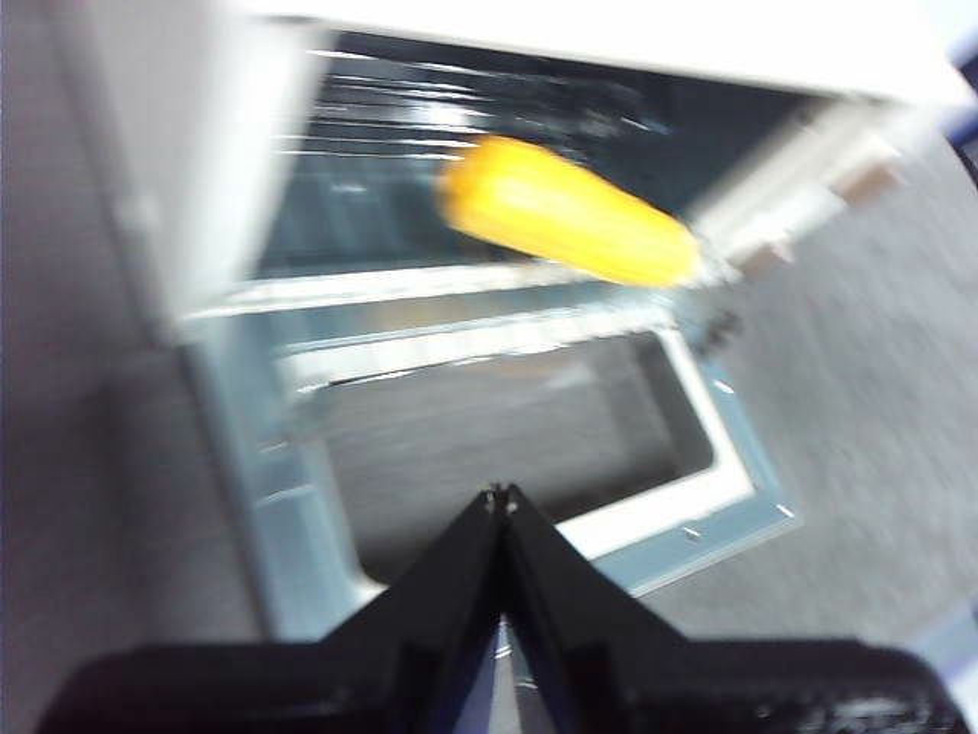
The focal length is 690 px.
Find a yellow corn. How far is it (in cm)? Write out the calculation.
Pixel: (514, 194)
Opposite edges: (556, 258), (586, 170)
Apparent span = √((586 − 556)² + (258 − 170)²) = 93 px
Actual span ≈ 4.1 cm
Distance = focal length × actual span ÷ apparent span = 690 × 4.1 ÷ 93 = 30.4 cm
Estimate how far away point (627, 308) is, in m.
0.444
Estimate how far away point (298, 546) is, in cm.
25.6
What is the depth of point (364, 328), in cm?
31.8
